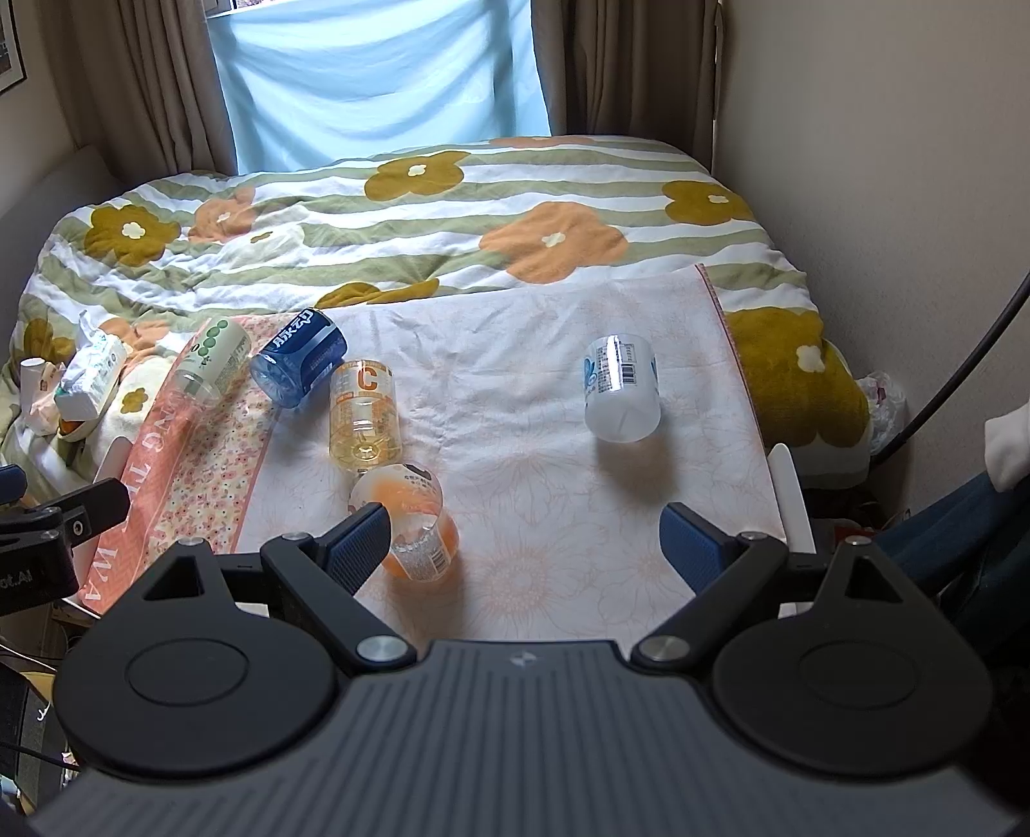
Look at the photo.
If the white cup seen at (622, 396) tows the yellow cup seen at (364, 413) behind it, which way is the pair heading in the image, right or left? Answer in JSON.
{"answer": "right"}
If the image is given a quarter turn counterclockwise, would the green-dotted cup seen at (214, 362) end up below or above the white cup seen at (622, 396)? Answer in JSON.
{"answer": "below"}
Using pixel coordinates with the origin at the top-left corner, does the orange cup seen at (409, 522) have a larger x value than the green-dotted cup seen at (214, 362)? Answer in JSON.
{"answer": "yes"}
